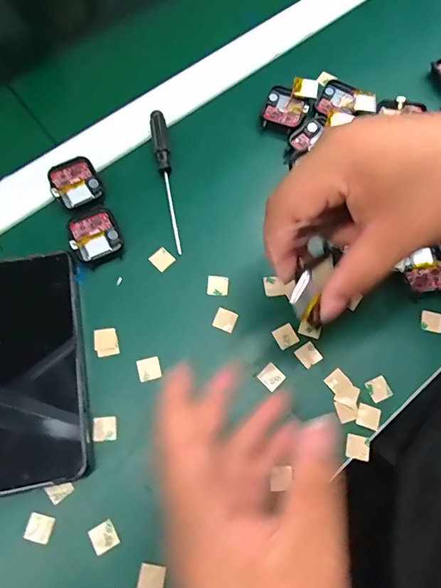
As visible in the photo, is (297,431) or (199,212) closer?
(297,431)

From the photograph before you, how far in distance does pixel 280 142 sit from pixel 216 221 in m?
0.10

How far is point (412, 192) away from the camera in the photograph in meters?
0.20

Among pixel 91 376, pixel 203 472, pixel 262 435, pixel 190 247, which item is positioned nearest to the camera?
pixel 203 472

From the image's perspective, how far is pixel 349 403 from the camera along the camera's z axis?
11.54 inches

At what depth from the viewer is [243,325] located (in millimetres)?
313

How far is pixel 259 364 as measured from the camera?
30.4 cm

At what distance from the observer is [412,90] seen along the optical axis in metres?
0.40

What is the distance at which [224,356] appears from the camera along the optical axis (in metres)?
0.30

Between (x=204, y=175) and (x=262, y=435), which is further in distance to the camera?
(x=204, y=175)

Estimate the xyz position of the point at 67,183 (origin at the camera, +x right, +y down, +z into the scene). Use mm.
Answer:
(-124, -90, 338)

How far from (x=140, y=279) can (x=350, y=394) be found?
0.18 m

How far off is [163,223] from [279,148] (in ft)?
0.41

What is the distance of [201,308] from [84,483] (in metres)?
0.14

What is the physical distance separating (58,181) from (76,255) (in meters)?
0.07

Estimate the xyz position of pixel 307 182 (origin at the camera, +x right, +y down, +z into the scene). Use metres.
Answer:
(0.044, -0.056, 0.210)

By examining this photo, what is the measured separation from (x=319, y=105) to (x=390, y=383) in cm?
24.5

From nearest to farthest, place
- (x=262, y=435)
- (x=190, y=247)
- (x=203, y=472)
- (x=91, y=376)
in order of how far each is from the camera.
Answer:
(x=203, y=472)
(x=262, y=435)
(x=91, y=376)
(x=190, y=247)

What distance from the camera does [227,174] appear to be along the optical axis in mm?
357

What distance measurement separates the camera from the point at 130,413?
289 mm

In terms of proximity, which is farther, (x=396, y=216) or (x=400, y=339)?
(x=400, y=339)

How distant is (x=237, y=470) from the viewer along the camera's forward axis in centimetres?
24.1

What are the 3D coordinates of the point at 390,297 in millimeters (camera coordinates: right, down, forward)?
(132, 3, 322)
